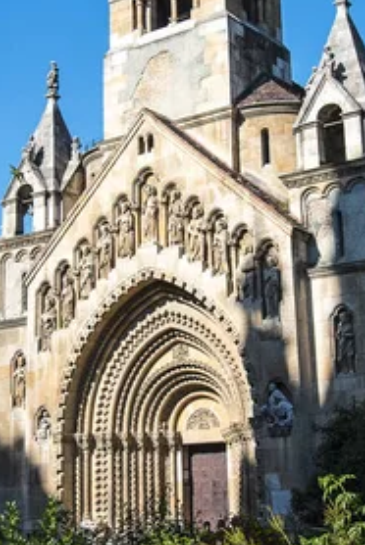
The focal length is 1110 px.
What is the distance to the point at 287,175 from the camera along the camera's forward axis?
25769 mm

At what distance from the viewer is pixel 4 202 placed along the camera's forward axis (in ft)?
106

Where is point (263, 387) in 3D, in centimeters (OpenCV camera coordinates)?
(177, 248, 2443)

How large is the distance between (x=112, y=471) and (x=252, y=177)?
8.07 metres

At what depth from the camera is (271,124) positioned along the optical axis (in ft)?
91.7

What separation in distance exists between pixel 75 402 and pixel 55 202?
5964 mm

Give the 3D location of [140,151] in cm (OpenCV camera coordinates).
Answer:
(-108, -310, 2840)

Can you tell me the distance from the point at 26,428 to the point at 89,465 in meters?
2.08

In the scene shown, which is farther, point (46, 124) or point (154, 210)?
point (46, 124)

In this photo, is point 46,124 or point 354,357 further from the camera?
point 46,124

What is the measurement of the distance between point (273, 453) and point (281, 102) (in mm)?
9003

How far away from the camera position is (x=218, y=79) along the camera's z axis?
1155 inches

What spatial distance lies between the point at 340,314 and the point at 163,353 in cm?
536

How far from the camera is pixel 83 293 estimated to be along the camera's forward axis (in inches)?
1126

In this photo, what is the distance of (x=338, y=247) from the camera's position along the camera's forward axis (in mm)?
24874

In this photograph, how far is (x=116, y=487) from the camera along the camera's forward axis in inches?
1097

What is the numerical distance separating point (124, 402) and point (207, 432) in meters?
2.19

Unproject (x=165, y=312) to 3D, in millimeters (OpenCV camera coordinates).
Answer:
(-413, 984, 27578)

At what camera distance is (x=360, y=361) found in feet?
78.2

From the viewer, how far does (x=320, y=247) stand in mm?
25134

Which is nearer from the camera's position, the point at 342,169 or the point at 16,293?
the point at 342,169
